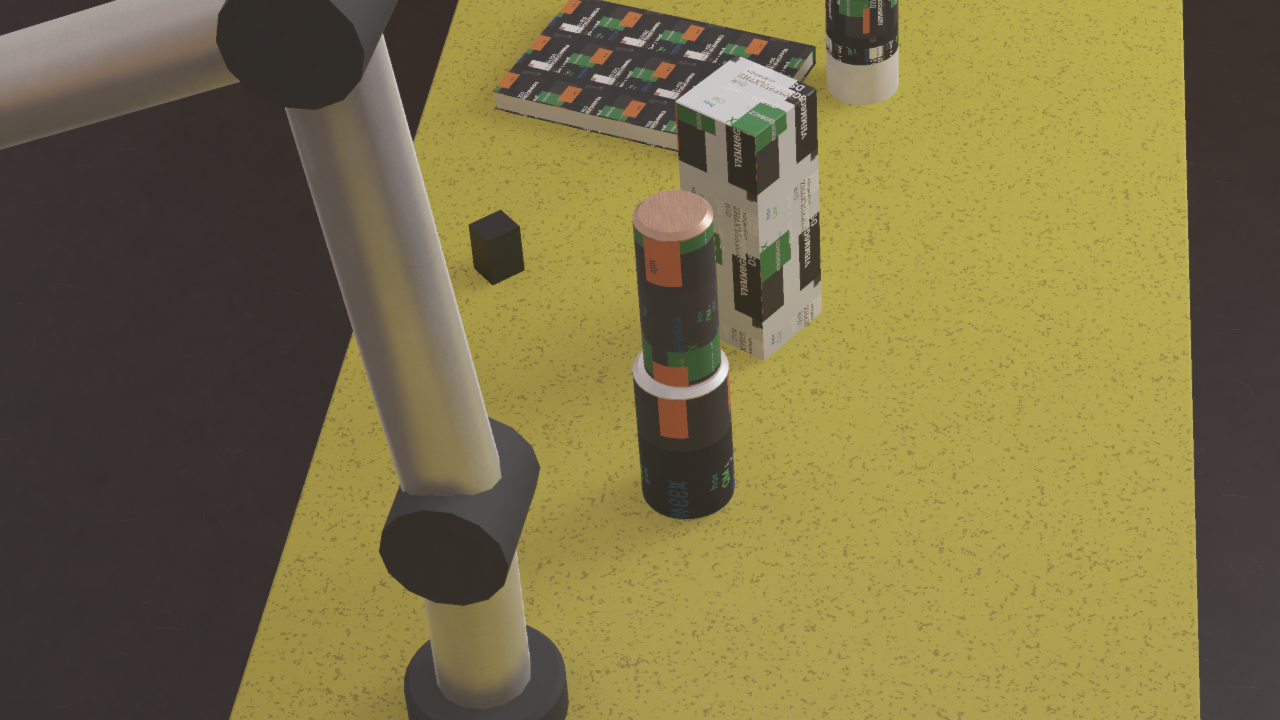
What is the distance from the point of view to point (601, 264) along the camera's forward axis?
7.229 feet

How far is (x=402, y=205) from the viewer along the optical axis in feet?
5.120

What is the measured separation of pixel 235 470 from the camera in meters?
3.229

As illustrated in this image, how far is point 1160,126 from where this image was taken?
7.532ft

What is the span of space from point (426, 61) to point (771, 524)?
6.462ft

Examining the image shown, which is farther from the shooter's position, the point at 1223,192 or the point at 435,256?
the point at 1223,192

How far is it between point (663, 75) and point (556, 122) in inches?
3.90

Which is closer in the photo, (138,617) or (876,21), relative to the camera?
(876,21)

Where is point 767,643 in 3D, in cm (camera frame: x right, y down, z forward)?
(8.6, 19.0, 188.6)

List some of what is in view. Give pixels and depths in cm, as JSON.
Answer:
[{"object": "book", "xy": [630, 68], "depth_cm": 237.1}, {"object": "box", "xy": [756, 198], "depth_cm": 200.4}]

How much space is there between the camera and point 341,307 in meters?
3.441

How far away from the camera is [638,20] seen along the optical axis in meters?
2.425

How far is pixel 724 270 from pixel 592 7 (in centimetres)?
45.3

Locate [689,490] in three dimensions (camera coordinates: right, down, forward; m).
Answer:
(0.034, 0.091, 1.955)

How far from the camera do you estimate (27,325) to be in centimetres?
345.2

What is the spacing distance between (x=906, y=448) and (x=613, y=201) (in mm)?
375

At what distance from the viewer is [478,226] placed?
2178 mm

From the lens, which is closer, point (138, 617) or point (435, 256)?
point (435, 256)
